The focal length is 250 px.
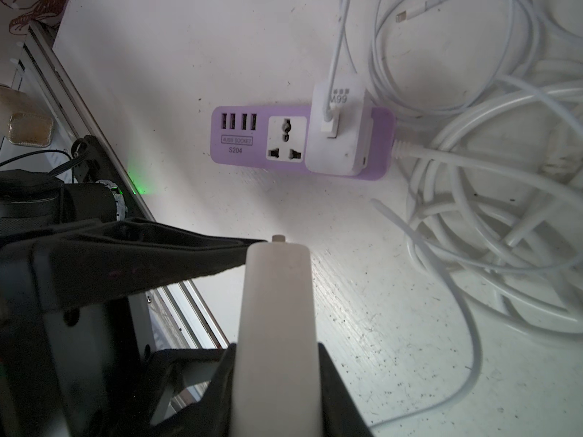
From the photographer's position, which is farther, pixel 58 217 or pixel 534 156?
pixel 58 217

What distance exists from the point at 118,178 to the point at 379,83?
334 mm

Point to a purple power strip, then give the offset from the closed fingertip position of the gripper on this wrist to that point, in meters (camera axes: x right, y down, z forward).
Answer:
(230, 158), offset (-0.050, -0.101, 0.129)

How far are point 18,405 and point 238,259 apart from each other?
3.19 inches

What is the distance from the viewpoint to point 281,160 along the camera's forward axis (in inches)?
8.10

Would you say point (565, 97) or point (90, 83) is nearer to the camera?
point (565, 97)

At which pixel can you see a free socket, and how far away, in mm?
[286, 137], 206 mm

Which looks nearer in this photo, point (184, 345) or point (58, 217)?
point (58, 217)

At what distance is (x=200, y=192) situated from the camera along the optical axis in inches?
11.00

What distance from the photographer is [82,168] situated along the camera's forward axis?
33.1 centimetres

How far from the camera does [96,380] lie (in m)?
0.092

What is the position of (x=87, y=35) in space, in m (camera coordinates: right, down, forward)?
(-0.280, -0.236, 0.315)

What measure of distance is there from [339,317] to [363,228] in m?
0.084

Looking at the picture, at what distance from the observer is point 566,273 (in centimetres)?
17.1

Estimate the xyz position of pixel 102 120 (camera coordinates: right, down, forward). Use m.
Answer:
(-0.266, -0.129, 0.326)

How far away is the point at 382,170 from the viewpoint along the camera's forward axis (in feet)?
0.589

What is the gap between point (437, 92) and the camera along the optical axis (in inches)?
7.39

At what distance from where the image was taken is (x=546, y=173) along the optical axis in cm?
16.9

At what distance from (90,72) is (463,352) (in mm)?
524
